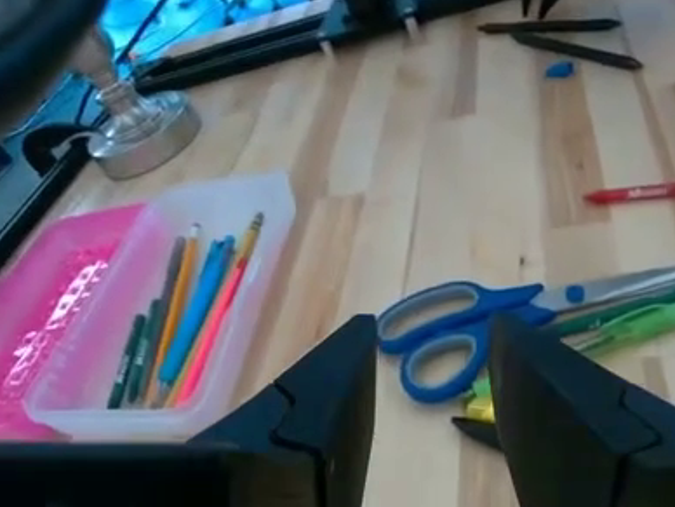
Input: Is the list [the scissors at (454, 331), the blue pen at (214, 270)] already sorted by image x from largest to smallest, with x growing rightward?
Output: Yes.
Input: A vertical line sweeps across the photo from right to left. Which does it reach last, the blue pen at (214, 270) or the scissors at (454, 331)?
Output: The blue pen.
